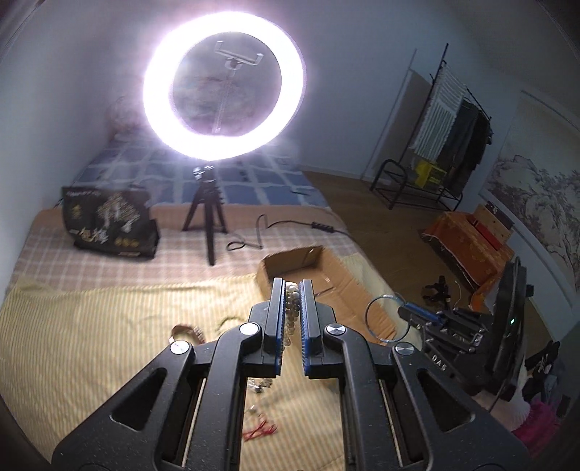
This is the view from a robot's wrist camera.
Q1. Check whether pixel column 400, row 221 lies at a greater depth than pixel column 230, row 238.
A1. Yes.

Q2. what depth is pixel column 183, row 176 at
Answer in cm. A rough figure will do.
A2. 71 centimetres.

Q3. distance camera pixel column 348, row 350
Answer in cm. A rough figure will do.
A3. 7 centimetres.

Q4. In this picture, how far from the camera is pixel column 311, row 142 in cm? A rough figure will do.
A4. 180 centimetres.

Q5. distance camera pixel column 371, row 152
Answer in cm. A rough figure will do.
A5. 205 centimetres.

